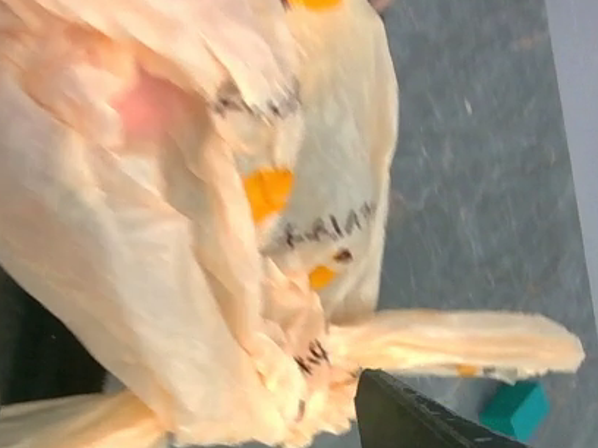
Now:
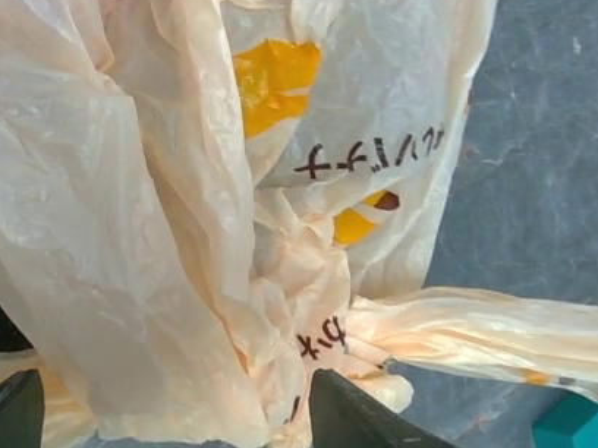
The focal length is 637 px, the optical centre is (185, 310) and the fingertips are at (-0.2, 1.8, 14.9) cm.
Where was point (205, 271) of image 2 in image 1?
[233, 320]
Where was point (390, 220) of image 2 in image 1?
[346, 268]
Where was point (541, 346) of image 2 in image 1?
[465, 345]
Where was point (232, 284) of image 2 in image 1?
[254, 326]
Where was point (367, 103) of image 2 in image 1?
[323, 194]
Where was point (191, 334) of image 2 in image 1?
[230, 363]
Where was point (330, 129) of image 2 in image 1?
[299, 212]
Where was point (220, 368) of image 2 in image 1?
[249, 385]
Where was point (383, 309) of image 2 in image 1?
[349, 332]
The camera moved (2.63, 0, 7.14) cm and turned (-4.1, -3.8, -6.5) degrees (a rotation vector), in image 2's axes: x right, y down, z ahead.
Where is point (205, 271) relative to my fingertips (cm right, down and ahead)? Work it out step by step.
Match in image 1: (233, 320)
Lens distortion: small
Without the rotation = (233, 320) rotated by (4.1, 3.8, 6.5) degrees = (277, 282)
Parallax in x = 277 - 205 = 72 px
Pixels from centre = 277 - 185 = 92 px
Depth = (focal length × move right - pixels from centre × move ahead) / parallax = (637 × 2.63 - 92 × 7.14) / 72 = (1675.31 - 656.88) / 72 = 1018.43 / 72 = 14.1 cm
Right of the camera = (x - centre x) × depth / focal length = (205 - 185) × 14.1 / 637 = 0.4 cm
Down from the camera = (y - centre y) × depth / focal length = (271 - 310) × 14.1 / 637 = -0.9 cm
Offset = (right, down, depth) - fingertips = (0.4, -0.9, 14.1) - (-0.2, 1.8, 14.9) = (0.6, -2.7, -0.8) cm
Between the fingers? no
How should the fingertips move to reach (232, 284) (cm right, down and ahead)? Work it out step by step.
Match in image 1: (254, 326)
Lens distortion: small
Without the rotation = (254, 326) rotated by (4.1, 3.8, 6.5) degrees = (297, 291)
Parallax in x = 297 - 232 = 65 px
Pixels from centre = 297 - 185 = 112 px
Depth = (focal length × move right - pixels from centre × move ahead) / parallax = (637 × 2.63 - 112 × 7.14) / 65 = (1675.31 - 799.68) / 65 = 875.63 / 65 = 13.5 cm
Right of the camera = (x - centre x) × depth / focal length = (232 - 185) × 13.5 / 637 = 1.0 cm
Down from the camera = (y - centre y) × depth / focal length = (284 - 310) × 13.5 / 637 = -0.6 cm
Offset = (right, down, depth) - fingertips = (1.0, -0.6, 13.5) - (-0.2, 1.8, 14.9) = (1.2, -2.4, -1.4) cm
Between the fingers? no
